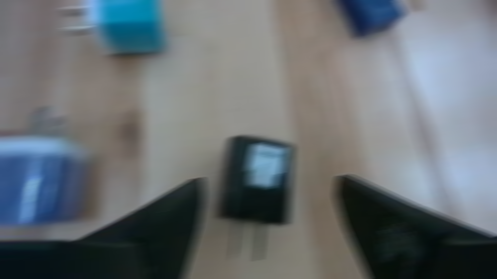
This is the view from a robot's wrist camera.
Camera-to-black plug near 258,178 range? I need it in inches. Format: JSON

{"value_in": 4}

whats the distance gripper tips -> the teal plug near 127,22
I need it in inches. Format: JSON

{"value_in": 4}

